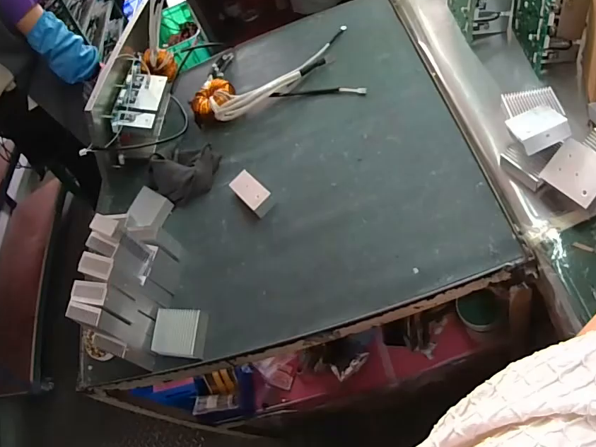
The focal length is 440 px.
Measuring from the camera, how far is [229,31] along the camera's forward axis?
2166mm

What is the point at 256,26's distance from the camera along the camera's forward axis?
2119mm

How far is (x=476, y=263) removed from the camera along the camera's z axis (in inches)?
20.03

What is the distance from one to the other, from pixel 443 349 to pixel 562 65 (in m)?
0.593

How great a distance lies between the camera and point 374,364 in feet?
2.890

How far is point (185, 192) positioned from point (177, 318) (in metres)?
0.234

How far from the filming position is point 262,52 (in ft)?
3.122

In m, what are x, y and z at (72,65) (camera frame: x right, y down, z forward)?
(-0.703, -0.412, 1.105)

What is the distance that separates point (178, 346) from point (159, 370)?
64 mm

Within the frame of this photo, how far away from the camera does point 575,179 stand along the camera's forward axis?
45.0 cm

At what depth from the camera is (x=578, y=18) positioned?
53.8cm

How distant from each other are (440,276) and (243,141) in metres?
0.464

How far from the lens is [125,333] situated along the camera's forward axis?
601 mm

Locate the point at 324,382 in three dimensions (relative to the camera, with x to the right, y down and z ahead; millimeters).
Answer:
(39, 346, 914)

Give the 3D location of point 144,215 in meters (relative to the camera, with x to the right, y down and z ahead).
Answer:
(-0.282, -0.006, 0.756)

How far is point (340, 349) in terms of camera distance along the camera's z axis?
0.926 metres
